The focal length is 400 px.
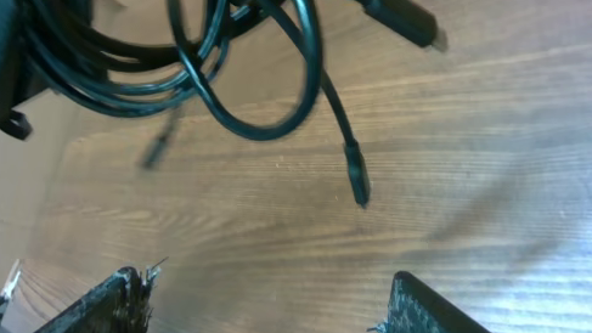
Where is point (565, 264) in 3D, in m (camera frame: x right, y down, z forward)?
(0.191, 0.069, 0.294)

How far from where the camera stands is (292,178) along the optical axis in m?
0.470

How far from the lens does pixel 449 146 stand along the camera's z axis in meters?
0.371

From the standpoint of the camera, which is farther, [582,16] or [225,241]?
[225,241]

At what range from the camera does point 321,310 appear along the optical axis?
395mm

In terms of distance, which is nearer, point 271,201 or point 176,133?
point 271,201

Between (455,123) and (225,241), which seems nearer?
(455,123)

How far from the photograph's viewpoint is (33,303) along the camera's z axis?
76.9 centimetres

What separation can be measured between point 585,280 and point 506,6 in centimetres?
25.0

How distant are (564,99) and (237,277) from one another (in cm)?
37.0

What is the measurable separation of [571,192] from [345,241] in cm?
19.2

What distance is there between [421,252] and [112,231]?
535 millimetres

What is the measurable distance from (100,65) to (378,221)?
30.6cm

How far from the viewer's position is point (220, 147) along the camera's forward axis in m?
0.571

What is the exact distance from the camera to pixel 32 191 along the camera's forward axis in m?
0.895

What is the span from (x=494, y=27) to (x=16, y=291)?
3.291 feet

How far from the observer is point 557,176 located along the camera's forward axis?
0.313 meters

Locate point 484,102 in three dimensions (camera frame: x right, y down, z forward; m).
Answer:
(0.170, -0.058, 0.365)

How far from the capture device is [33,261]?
832 mm

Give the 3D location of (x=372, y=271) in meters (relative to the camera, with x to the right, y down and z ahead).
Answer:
(0.070, 0.097, 0.377)

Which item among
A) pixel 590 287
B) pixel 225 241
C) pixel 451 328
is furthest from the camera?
pixel 225 241

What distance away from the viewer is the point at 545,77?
341mm

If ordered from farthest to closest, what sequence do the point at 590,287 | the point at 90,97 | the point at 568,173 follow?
the point at 568,173, the point at 590,287, the point at 90,97
